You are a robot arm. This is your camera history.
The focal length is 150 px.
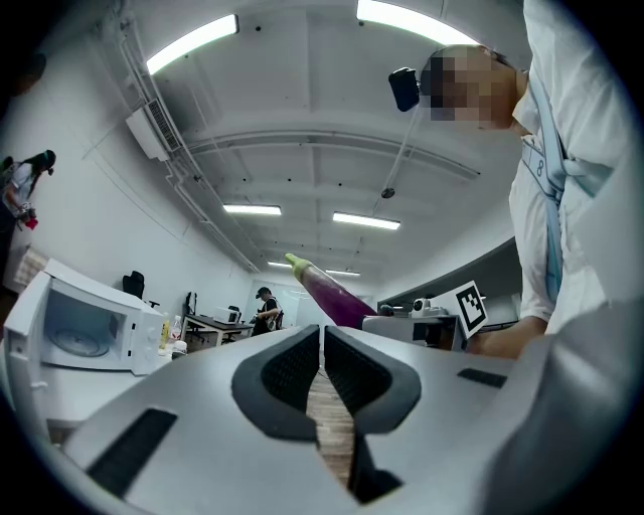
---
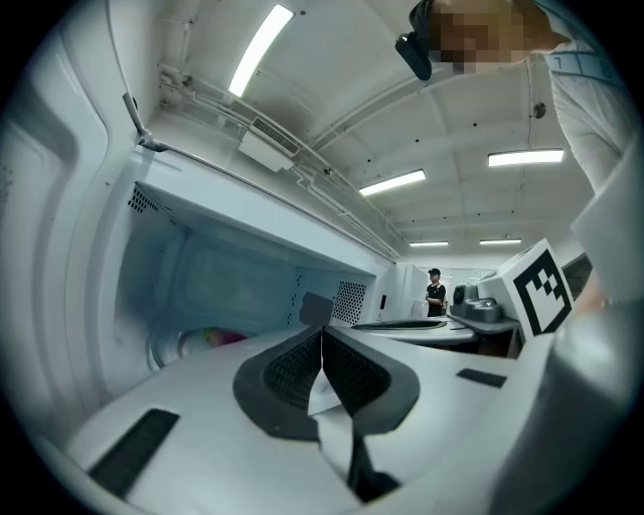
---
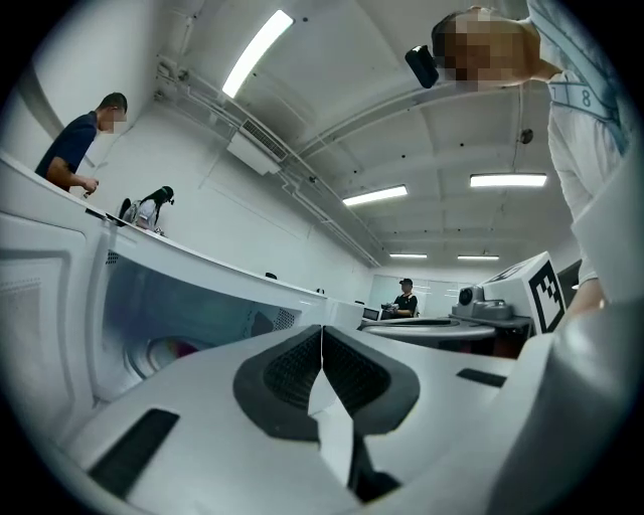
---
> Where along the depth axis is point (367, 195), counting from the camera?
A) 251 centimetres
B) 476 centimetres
A
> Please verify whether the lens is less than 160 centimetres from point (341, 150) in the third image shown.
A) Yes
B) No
B
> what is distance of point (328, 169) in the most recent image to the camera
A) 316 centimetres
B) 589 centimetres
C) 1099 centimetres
A
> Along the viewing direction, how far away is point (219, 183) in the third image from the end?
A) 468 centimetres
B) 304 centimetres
B
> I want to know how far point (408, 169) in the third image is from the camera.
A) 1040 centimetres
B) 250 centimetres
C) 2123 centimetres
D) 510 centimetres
B
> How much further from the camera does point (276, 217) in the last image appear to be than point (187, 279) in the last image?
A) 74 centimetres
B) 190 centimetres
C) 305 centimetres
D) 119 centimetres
C
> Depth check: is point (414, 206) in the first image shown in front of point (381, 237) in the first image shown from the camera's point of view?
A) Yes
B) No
A
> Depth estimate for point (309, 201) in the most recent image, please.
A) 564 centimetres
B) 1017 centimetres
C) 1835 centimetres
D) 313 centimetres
D
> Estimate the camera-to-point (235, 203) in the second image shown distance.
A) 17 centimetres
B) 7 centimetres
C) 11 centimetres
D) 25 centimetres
C
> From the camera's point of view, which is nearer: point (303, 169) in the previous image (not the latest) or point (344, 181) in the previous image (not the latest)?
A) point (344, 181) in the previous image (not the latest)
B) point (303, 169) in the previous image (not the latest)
B
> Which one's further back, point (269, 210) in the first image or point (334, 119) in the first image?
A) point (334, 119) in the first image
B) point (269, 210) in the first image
B
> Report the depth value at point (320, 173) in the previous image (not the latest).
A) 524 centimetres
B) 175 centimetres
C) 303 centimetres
C
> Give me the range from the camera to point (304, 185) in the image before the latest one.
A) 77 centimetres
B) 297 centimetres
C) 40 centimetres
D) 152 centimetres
B
